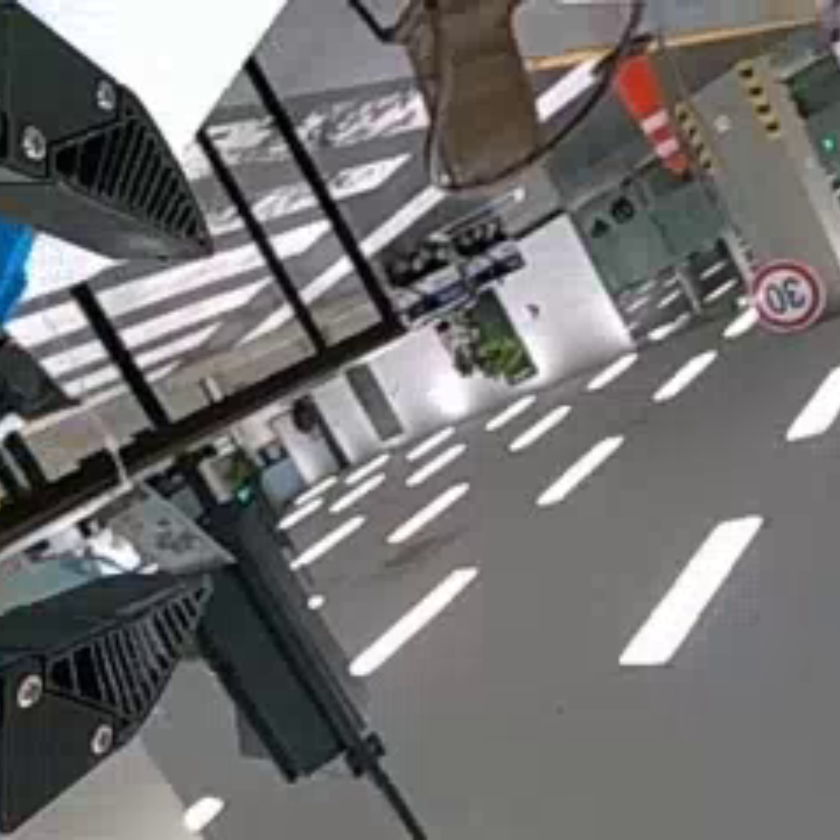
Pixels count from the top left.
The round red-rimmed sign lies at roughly 15 ft from the camera.
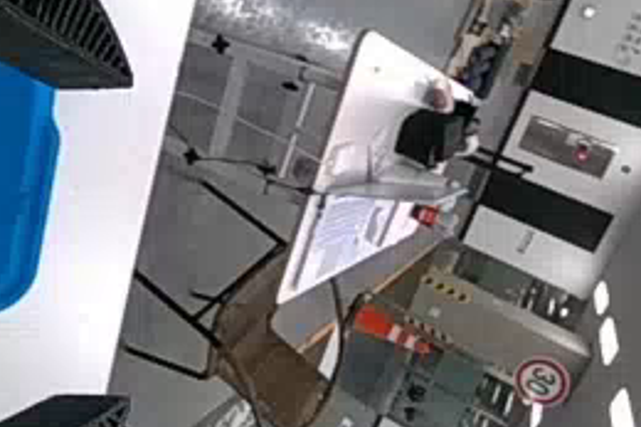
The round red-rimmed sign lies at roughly 15 ft from the camera.
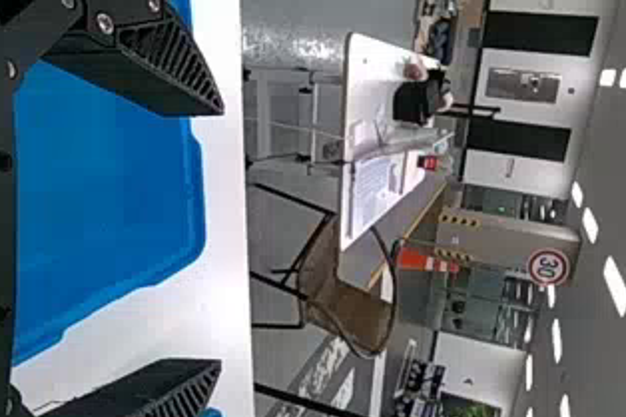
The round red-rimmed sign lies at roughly 16 ft from the camera.
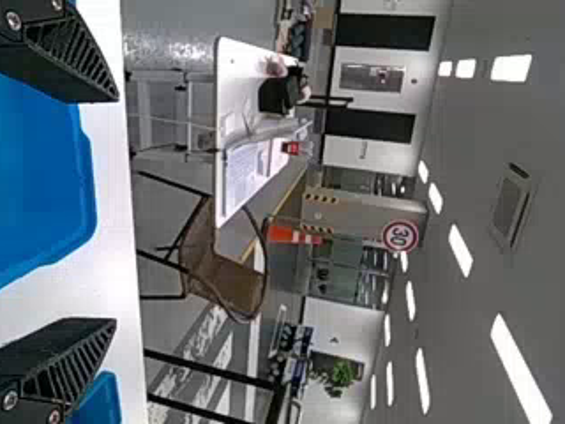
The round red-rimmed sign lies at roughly 16 ft from the camera.
